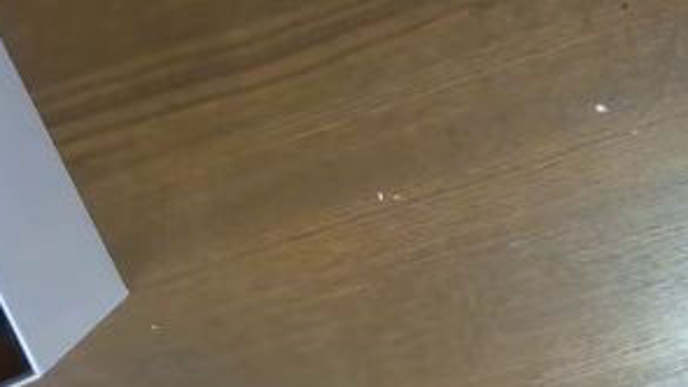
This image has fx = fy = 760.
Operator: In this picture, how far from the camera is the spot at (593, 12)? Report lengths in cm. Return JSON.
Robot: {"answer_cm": 32.9}
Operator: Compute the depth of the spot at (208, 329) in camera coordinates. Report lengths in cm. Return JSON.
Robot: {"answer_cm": 37.2}
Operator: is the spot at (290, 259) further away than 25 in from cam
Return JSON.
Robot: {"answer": false}
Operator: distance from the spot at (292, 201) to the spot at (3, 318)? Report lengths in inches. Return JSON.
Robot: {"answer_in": 5.1}
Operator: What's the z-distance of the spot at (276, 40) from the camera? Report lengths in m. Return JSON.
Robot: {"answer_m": 0.342}
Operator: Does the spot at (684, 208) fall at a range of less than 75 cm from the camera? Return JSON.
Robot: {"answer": true}
